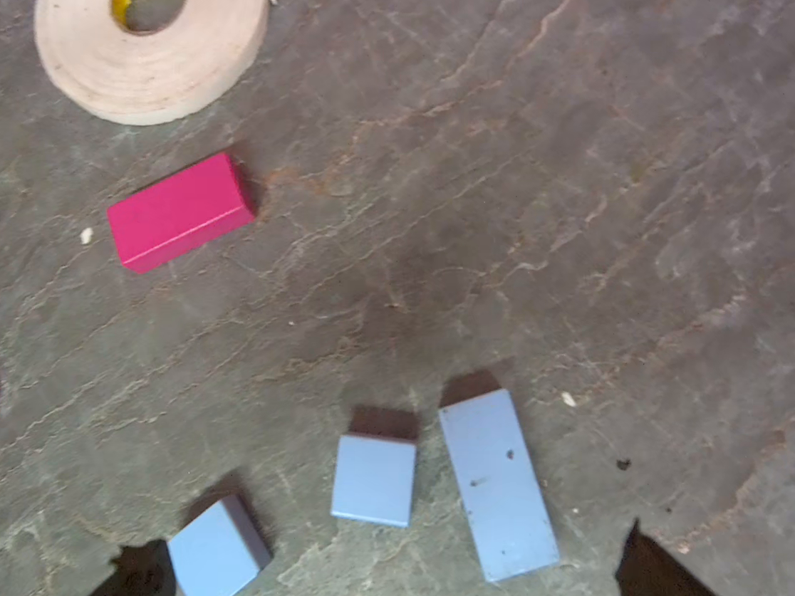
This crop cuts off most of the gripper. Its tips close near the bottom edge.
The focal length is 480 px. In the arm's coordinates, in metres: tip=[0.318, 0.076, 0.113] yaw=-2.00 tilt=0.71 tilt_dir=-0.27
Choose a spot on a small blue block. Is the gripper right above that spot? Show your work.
Small blue block: at (371, 481)
Going straight down, the gripper lands at: (428, 496)
Offset right in the picture ≈ -0.021 m
Offset up in the picture ≈ 0.007 m
Picture right, in the arm's axes = (cos(yaw), sin(yaw)) = (cos(-2.00), sin(-2.00)) = (-0.416, -0.909)
Picture up, in the arm's axes = (-sin(yaw), cos(yaw)) = (0.909, -0.416)
Move = offset right · picture right + offset up · picture up = -0.021 · (-0.416, -0.909) + 0.007 · (0.909, -0.416) = (0.015, 0.016) m
Goal = tip + move = (0.318, 0.076) + (0.015, 0.016) = (0.333, 0.092) m
Distance to move = √(0.015² + 0.016²) = 0.022 m
Lined up (within 0.02 m)? 0.022 ≥ 0.02, so no
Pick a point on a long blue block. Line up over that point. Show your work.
Long blue block: at (498, 483)
Going straight down, the gripper lands at: (428, 496)
Offset right in the picture ≈ 0.027 m
Offset up in the picture ≈ 0.007 m
Picture right, in the arm's axes = (cos(yaw), sin(yaw)) = (cos(-2.00), sin(-2.00)) = (-0.416, -0.909)
Picture up, in the arm's axes = (-sin(yaw), cos(yaw)) = (0.909, -0.416)
Move = offset right · picture right + offset up · picture up = 0.027 · (-0.416, -0.909) + 0.007 · (0.909, -0.416) = (-0.005, -0.027) m
Goal = tip + move = (0.318, 0.076) + (-0.005, -0.027) = (0.313, 0.049) m
Distance to move = √((-0.005)² + (-0.027)²) = 0.027 m
Already lined up (within 0.02 m)? 0.027 ≥ 0.02, so no
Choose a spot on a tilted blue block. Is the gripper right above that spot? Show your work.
Tilted blue block: at (220, 557)
Going straight down, the gripper lands at: (428, 496)
Offset right in the picture ≈ -0.079 m
Offset up in the picture ≈ -0.020 m
Picture right, in the arm's axes = (cos(yaw), sin(yaw)) = (cos(-2.00), sin(-2.00)) = (-0.416, -0.909)
Picture up, in the arm's axes = (-sin(yaw), cos(yaw)) = (0.909, -0.416)
Move = offset right · picture right + offset up · picture up = -0.079 · (-0.416, -0.909) + (-0.020) · (0.909, -0.416) = (0.015, 0.080) m
Goal = tip + move = (0.318, 0.076) + (0.015, 0.080) = (0.333, 0.156) m
Distance to move = √(0.015² + 0.080²) = 0.081 m
Lined up (within 0.02 m)? 0.081 ≥ 0.02, so no
